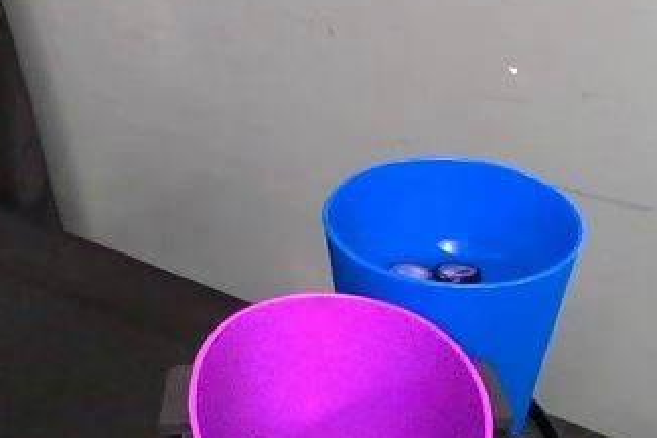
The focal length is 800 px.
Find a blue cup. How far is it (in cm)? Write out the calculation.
Location: (420, 211)
Opposite edges: (361, 171), (552, 322)
Apparent size = sqrt((552 - 361)^2 + (322 - 171)^2) = 243 px
Real size ≈ 6.5 cm
Depth = focal length * real size / apparent size = 800 * 6.5 / 243 = 21.4 cm
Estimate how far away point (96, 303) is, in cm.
45.3
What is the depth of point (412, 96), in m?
0.651
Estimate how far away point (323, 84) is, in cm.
70.1
